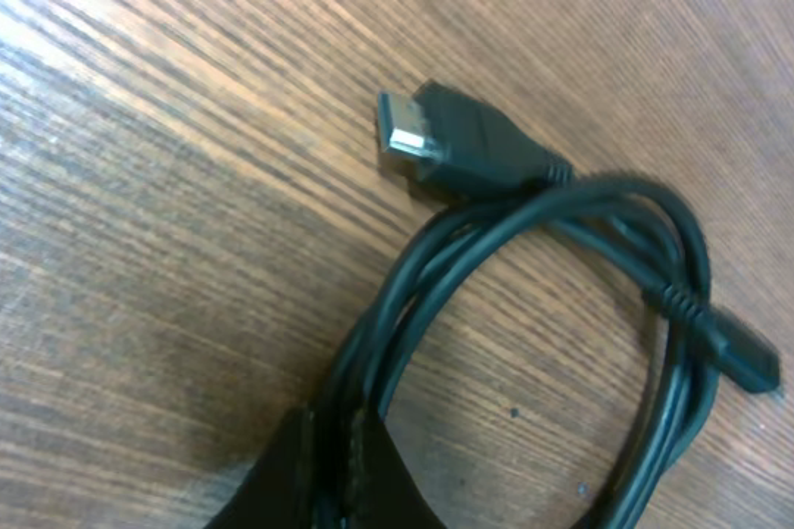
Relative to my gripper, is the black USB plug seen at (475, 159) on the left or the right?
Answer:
right
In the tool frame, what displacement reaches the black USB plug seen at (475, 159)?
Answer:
3.0 cm to the right / 4.9 cm up / 2.5 cm forward
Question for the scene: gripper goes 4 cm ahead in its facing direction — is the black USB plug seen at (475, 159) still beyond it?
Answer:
no
